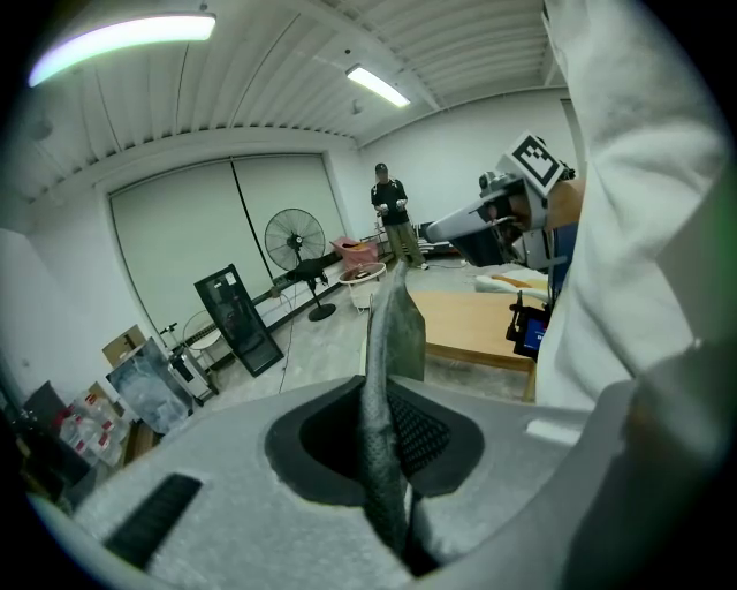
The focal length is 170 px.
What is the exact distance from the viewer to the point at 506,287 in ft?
3.594

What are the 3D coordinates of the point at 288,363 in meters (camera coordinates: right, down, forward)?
(-0.817, 0.735, 1.585)

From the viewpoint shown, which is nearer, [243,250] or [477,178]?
[243,250]

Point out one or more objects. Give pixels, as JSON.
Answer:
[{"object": "dust bag", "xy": [396, 327]}]

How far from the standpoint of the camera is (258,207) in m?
2.248

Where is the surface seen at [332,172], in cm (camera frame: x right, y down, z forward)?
(-74.5, -236.0, 303.8)

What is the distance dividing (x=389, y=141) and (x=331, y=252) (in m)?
2.736

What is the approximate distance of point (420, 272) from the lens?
109.27 inches

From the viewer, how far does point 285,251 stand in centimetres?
195.9

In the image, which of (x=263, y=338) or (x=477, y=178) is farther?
(x=477, y=178)

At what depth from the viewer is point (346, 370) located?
52.65 inches

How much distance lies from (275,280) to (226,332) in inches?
55.83

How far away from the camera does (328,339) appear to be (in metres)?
1.808

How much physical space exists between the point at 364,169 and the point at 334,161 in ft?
3.063

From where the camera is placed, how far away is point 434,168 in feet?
9.355

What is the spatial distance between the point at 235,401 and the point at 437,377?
173.2 cm

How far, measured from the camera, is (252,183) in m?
2.116

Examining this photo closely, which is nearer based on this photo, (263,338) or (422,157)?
(263,338)
